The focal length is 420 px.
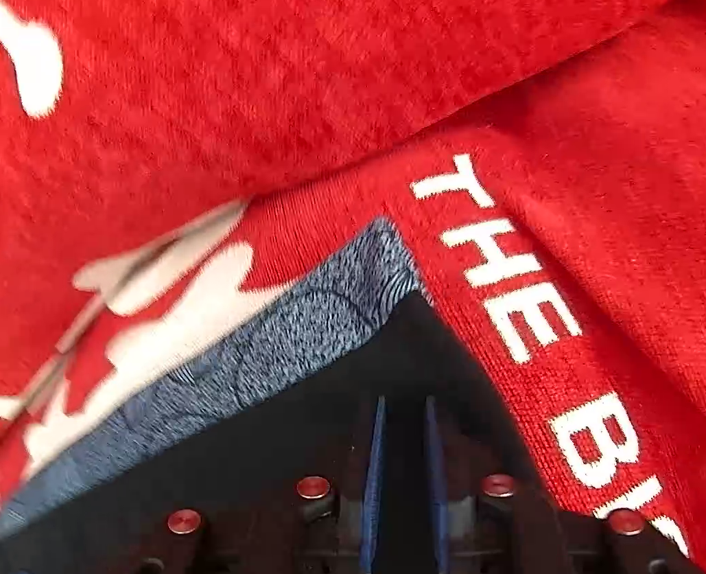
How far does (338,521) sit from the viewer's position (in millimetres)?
74

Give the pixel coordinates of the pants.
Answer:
(291, 449)

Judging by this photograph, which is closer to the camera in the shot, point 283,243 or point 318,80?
point 318,80

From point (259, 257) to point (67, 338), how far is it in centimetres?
18.5

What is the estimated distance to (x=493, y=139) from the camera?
0.616 feet

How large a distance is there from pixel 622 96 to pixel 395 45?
108 mm

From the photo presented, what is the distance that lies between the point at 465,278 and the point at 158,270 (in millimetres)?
184

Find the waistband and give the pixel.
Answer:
[278,346]

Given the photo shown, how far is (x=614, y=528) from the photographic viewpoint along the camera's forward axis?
0.06 metres

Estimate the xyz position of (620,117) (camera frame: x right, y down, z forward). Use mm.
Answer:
(116, -78, 149)

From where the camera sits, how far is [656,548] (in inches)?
1.91

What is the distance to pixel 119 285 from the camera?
0.833 ft

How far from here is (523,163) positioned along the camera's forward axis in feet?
0.58

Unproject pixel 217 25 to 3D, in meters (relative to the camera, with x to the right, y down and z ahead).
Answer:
(-0.051, -0.090, 0.121)

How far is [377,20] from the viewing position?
0.429 feet

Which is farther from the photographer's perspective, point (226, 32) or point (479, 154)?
point (479, 154)

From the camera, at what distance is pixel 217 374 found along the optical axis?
170mm

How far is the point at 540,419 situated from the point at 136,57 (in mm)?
196
